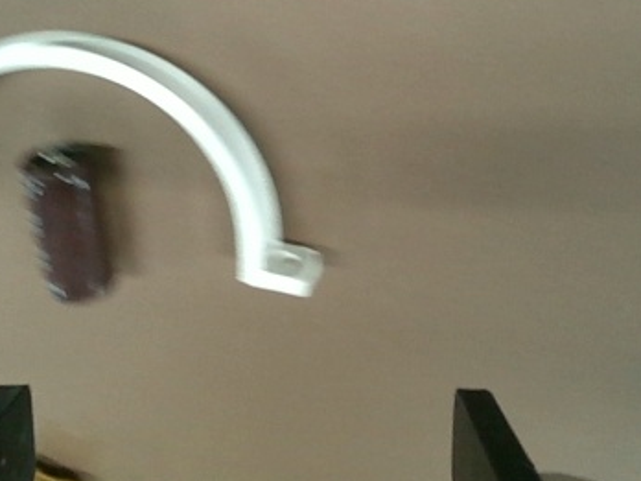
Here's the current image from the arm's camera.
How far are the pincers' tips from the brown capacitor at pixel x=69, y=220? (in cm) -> 14.6
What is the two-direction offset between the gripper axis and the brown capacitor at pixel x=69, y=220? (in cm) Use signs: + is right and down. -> (-7.7, -2.7)
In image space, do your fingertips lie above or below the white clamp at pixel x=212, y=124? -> below
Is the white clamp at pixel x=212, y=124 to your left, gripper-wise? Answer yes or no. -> yes
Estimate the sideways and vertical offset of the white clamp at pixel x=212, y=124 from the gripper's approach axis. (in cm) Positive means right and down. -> (-1.8, -6.5)
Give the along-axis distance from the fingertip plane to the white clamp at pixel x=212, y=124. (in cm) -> 10.6
